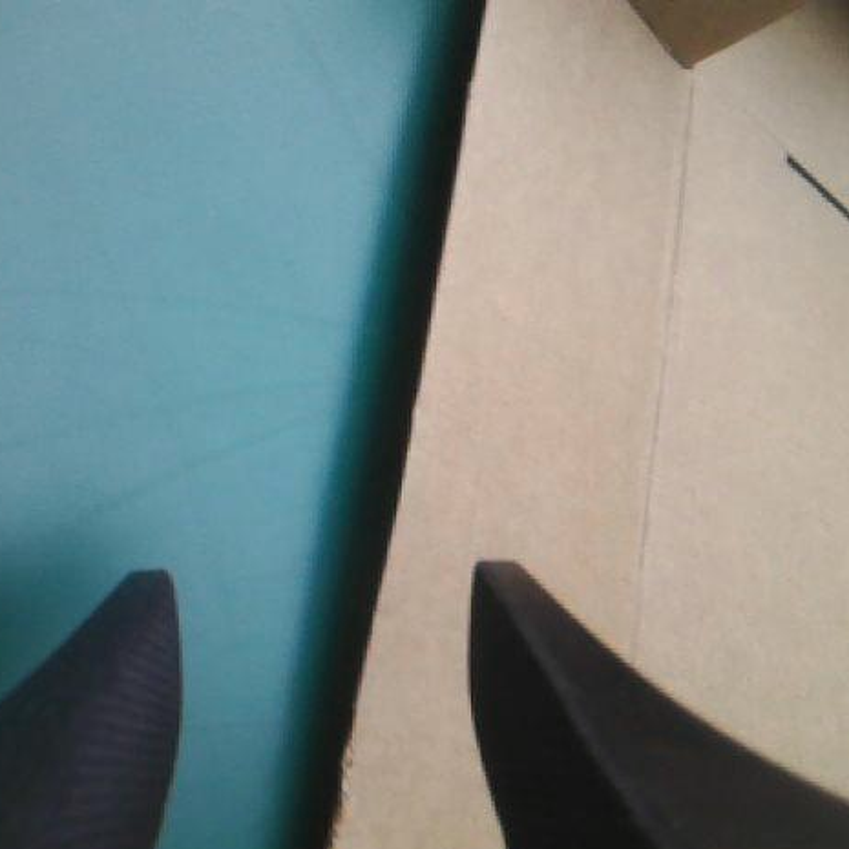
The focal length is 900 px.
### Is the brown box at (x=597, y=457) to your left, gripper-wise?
No

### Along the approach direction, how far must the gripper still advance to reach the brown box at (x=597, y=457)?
12.5cm

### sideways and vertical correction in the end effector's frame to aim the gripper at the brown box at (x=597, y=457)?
Right by 7.7cm; down by 3.3cm

